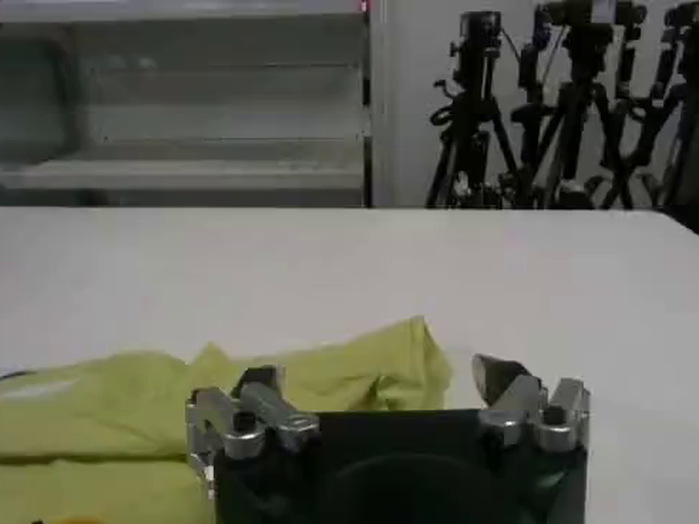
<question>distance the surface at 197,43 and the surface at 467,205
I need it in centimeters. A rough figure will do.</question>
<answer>90 centimeters</answer>
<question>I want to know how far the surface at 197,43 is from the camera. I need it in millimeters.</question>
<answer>1360 millimeters</answer>
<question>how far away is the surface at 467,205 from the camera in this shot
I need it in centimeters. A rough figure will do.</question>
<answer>110 centimeters</answer>
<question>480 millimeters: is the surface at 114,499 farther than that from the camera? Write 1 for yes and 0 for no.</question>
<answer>0</answer>
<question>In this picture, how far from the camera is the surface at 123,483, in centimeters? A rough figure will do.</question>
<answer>25 centimeters</answer>
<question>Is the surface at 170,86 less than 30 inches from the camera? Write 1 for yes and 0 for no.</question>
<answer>0</answer>
